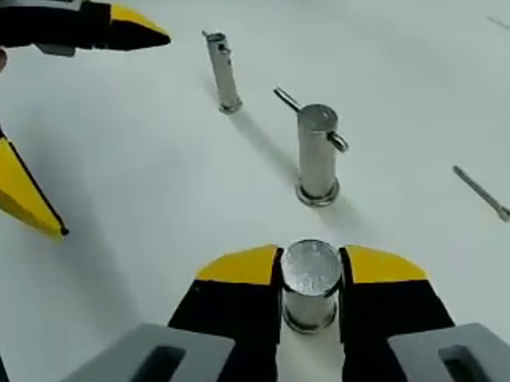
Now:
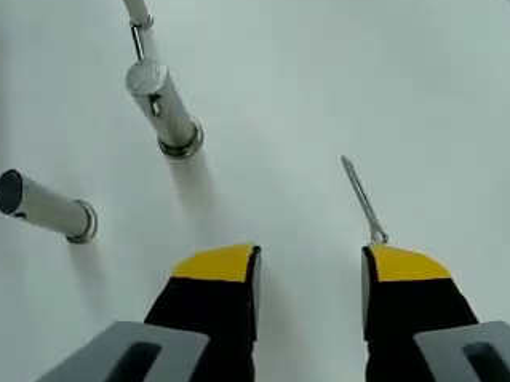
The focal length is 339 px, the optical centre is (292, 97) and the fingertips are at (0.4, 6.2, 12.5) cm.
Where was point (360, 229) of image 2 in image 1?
[489, 217]
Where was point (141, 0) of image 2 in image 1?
[231, 81]
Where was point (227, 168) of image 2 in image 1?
[370, 202]
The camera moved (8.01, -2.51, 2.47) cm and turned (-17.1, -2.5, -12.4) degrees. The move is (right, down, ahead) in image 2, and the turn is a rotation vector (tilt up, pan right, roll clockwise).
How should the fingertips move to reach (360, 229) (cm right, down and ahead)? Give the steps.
Same point in image 1: (489, 217)
Lens distortion: too large to triangulate
Estimated depth ~ 16.6 cm
Right of the camera ~ 3.6 cm
Down from the camera ~ 6.9 cm
Offset = (right, down, depth) - fingertips = (3.6, 6.9, 16.6) - (0.4, 6.2, 12.5) = (3.2, 0.7, 4.1) cm
Between the fingers? no
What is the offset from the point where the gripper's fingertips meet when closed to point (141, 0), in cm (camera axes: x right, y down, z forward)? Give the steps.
Same point in image 1: (231, 81)
Lens distortion: too large to triangulate
Estimated depth ~ 20.5 cm
Right of the camera ~ -10.1 cm
Down from the camera ~ -6.5 cm
Offset = (right, down, depth) - fingertips = (-10.1, -6.5, 20.5) - (0.4, 6.2, 12.5) = (-10.5, -12.7, 8.0) cm
Between the fingers? no
